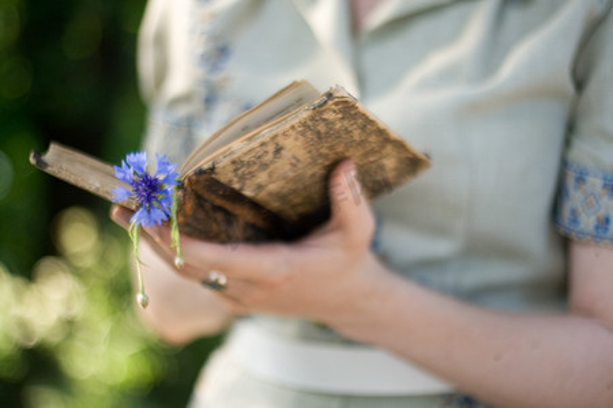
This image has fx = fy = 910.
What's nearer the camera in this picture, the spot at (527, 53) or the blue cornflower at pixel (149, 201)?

the blue cornflower at pixel (149, 201)

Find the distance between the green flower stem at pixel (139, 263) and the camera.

464 mm

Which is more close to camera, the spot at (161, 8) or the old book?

the old book

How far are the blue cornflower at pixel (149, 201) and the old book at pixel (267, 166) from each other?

77 mm

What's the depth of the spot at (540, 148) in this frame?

612 mm

